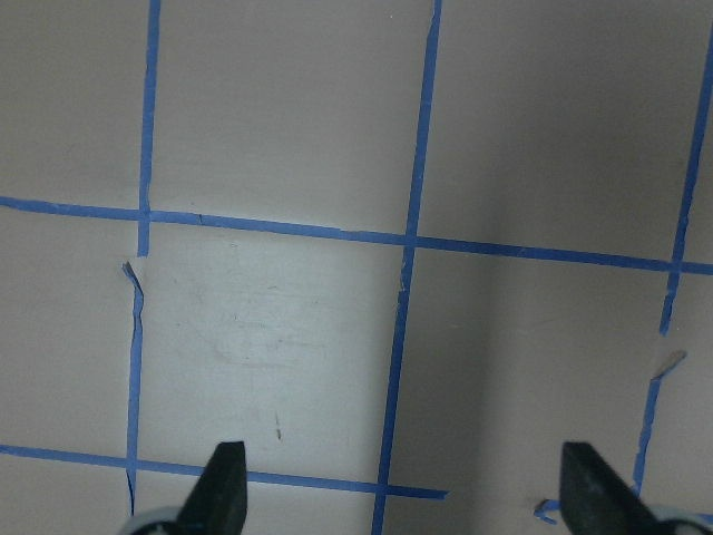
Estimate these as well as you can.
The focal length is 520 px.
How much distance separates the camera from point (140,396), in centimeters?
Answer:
Approximately 48.5 centimeters.
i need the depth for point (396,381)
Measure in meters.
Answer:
It's about 0.481 meters away.
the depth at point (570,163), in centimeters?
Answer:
About 45.5 centimeters from the camera.
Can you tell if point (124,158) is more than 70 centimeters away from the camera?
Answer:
No
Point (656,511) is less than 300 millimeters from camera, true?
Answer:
No
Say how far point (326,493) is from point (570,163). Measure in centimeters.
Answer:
Roughly 38.1 centimeters.
